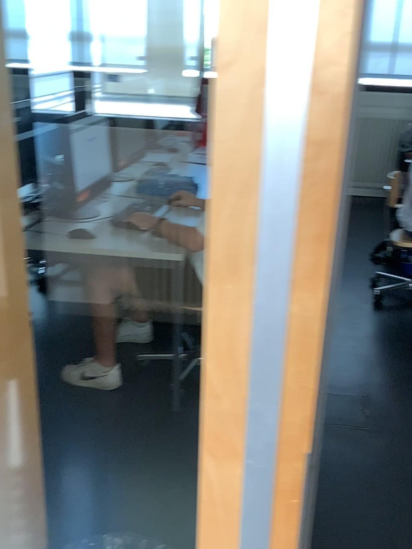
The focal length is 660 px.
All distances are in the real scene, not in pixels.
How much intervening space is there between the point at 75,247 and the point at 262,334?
218 cm

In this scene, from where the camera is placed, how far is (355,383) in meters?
3.15

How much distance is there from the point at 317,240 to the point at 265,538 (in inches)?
15.1

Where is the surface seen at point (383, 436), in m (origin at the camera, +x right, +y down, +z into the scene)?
(0.74, 0.68, 2.73)

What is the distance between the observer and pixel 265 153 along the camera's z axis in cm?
64

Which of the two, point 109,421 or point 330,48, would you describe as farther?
point 109,421

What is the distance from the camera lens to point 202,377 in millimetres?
737

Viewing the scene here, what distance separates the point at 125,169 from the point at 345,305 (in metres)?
1.63

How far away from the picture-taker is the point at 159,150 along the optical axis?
4.42m

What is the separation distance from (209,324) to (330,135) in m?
0.22

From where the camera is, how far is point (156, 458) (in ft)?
8.35

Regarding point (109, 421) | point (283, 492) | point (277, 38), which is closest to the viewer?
point (277, 38)

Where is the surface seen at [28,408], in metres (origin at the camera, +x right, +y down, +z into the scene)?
(-0.38, 0.29, 1.43)

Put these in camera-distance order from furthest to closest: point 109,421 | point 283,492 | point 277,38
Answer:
point 109,421 > point 283,492 > point 277,38

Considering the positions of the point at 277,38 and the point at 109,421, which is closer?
the point at 277,38

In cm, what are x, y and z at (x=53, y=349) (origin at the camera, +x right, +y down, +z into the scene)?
(-65, 32, 281)

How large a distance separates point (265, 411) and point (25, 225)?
2.41 m

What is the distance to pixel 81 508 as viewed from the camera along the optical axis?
2.15 meters

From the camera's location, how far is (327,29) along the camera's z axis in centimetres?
59

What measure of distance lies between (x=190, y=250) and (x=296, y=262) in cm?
204

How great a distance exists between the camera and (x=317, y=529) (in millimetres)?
2157

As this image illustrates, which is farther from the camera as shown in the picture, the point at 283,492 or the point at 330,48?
the point at 283,492

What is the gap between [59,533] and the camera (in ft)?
5.46
